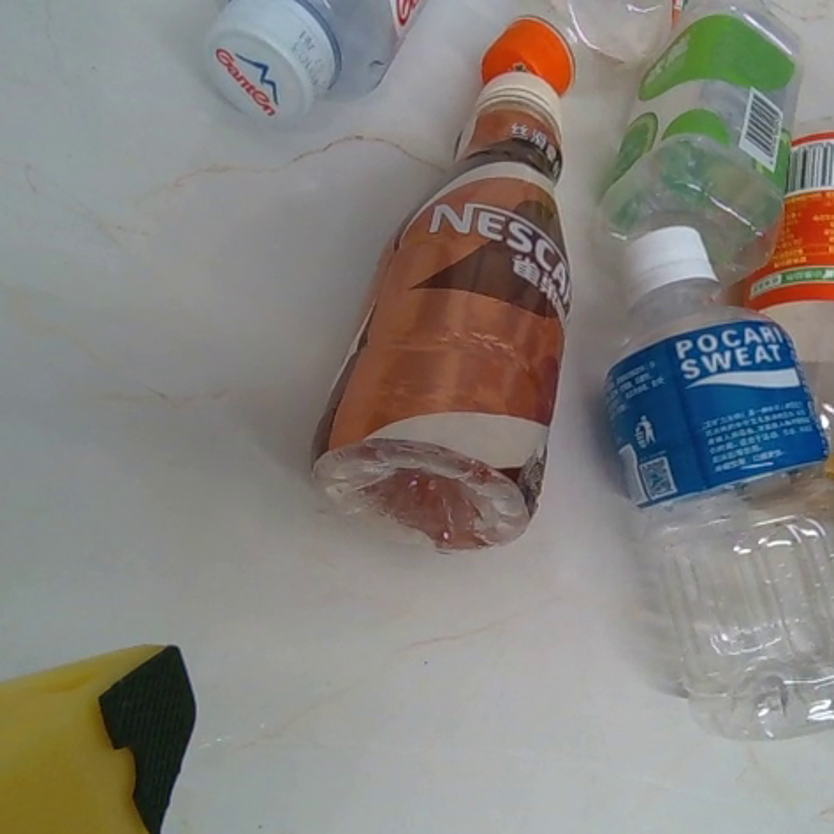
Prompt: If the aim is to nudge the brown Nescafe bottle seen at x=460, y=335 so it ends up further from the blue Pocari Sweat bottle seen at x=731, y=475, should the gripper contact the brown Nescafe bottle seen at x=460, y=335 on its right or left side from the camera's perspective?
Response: Right

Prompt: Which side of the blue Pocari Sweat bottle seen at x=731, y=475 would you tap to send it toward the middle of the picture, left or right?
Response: Right

